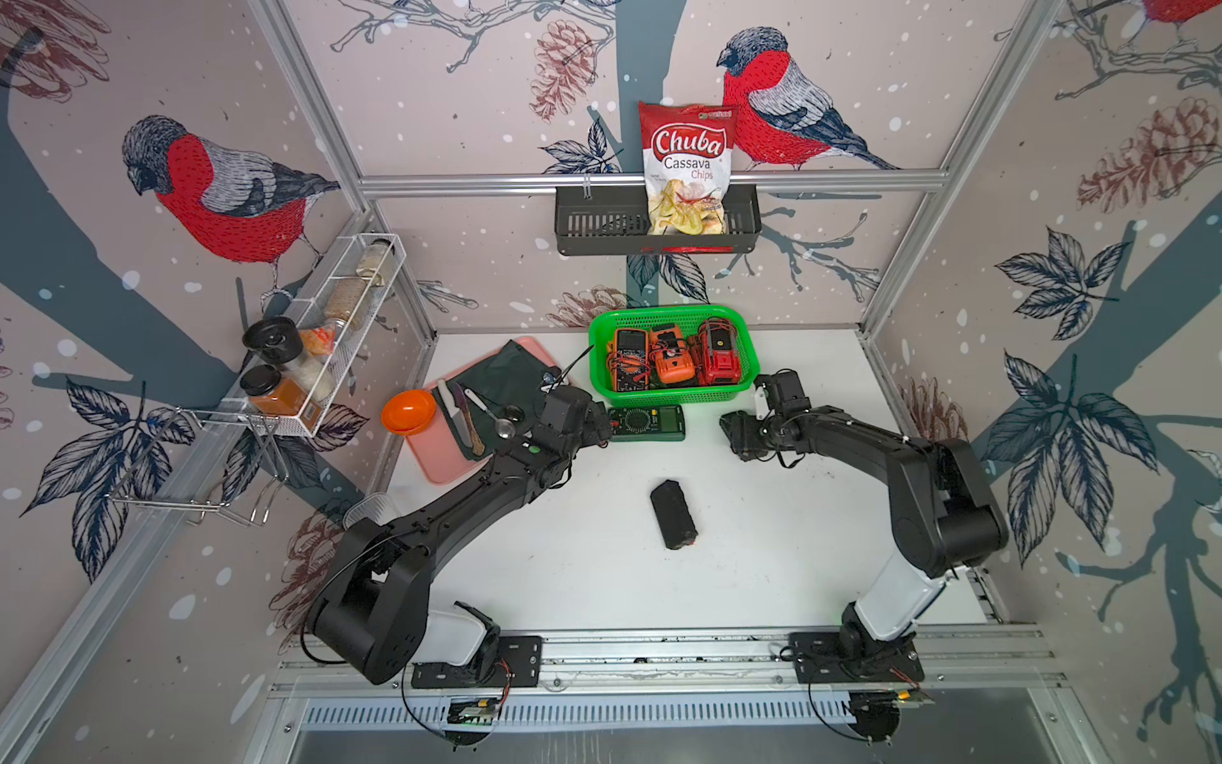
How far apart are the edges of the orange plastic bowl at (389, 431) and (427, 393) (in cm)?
10.9
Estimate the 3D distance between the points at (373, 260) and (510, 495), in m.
0.581
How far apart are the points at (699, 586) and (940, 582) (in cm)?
40.5
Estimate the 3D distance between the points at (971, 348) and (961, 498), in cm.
53.0
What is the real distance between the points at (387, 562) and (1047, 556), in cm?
98.3
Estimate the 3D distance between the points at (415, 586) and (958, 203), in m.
1.154
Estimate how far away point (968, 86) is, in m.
0.832
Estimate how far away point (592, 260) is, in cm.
113.6
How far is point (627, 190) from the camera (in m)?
0.929
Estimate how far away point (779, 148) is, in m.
0.932
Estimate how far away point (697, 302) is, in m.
1.225
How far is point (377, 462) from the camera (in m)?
1.042
